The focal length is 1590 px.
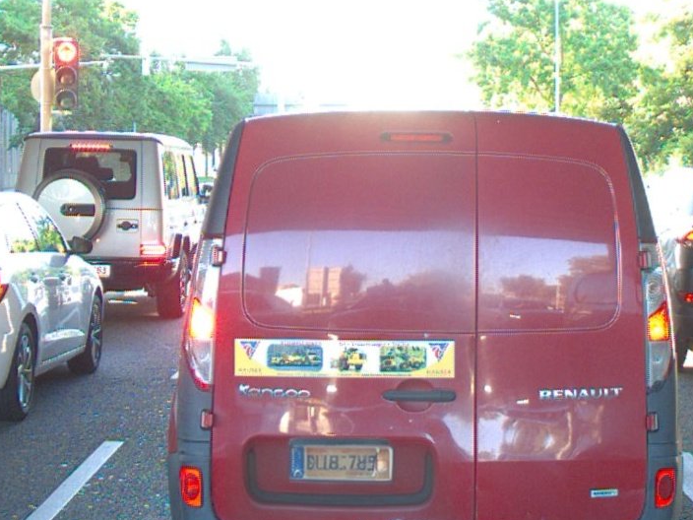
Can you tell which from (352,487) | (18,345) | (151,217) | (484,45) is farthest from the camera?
(484,45)

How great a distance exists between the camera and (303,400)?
5.13m

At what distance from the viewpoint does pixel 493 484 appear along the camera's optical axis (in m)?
5.08

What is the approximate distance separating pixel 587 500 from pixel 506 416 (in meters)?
0.37

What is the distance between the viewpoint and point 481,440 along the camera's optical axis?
5072mm

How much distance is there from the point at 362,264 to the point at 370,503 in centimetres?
72

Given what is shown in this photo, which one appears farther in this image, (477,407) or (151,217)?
(151,217)

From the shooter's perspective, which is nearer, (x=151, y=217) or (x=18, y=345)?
(x=18, y=345)

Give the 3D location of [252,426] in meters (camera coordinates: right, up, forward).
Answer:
(-0.30, -0.50, 5.11)

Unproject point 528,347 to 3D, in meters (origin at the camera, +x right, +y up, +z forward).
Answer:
(0.58, -0.27, 5.07)

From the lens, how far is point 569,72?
2840 inches

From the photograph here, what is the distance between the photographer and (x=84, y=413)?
1077 cm

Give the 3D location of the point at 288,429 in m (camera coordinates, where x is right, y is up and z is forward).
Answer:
(-0.18, -0.51, 5.09)

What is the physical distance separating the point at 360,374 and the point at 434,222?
520 millimetres

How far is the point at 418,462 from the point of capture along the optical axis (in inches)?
198

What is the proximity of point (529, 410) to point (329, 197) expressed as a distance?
0.91 m

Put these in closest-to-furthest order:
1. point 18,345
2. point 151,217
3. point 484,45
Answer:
point 18,345
point 151,217
point 484,45

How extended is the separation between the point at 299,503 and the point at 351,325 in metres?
0.56

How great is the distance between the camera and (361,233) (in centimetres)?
509

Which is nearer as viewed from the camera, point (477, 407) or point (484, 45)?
point (477, 407)

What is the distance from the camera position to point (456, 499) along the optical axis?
5.06 m

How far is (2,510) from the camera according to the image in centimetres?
766

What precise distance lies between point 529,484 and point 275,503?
807mm
